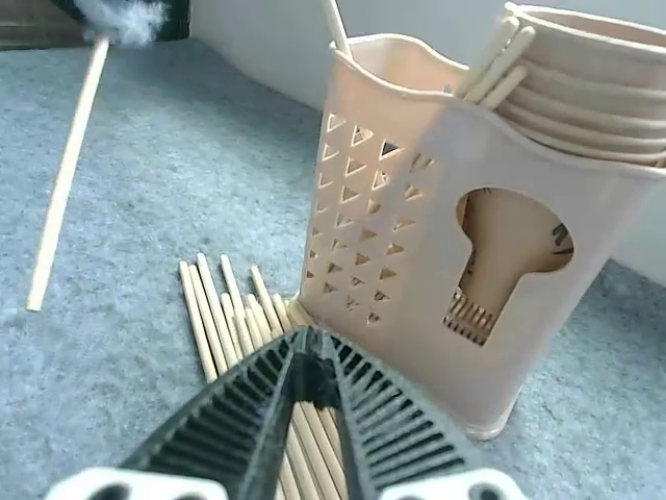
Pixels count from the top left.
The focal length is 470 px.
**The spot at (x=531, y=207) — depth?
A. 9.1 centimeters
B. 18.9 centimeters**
B

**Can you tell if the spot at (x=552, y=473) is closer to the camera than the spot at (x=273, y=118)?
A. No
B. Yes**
B

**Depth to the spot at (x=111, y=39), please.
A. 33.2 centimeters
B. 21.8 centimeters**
B

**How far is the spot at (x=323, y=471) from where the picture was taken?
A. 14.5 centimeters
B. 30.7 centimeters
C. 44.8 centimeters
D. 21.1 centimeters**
D

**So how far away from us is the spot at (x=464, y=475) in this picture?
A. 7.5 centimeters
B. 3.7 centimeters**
A

